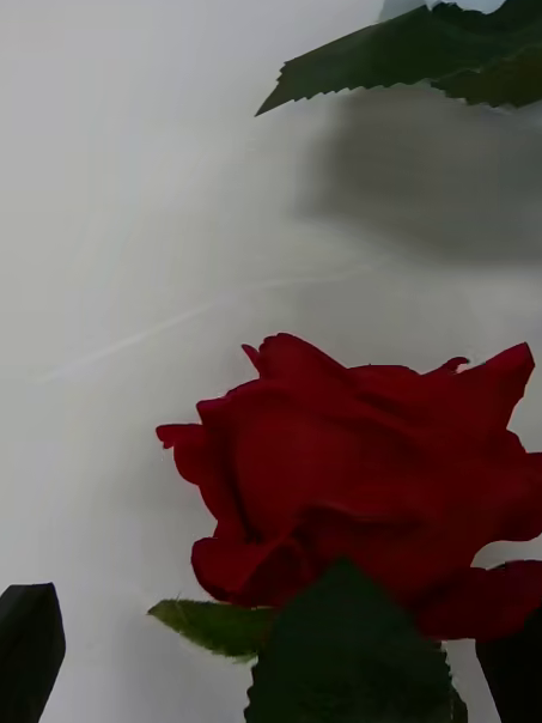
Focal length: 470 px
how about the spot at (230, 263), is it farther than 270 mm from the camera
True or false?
false
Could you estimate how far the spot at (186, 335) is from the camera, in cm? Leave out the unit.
15.5
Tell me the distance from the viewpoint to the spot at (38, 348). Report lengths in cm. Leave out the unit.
15.7
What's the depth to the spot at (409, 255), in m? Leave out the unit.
0.154
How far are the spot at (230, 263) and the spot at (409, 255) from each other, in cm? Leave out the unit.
5.9
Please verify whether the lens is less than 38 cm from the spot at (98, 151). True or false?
true
